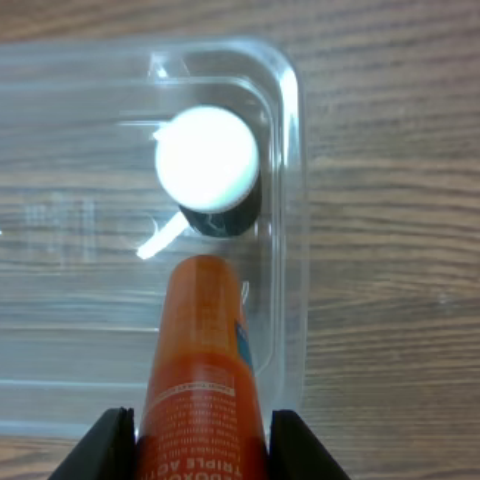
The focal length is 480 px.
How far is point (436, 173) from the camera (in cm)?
23.4
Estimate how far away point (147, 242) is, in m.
0.255
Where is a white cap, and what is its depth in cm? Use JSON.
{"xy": [206, 147], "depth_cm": 13.3}
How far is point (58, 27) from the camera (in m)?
0.247
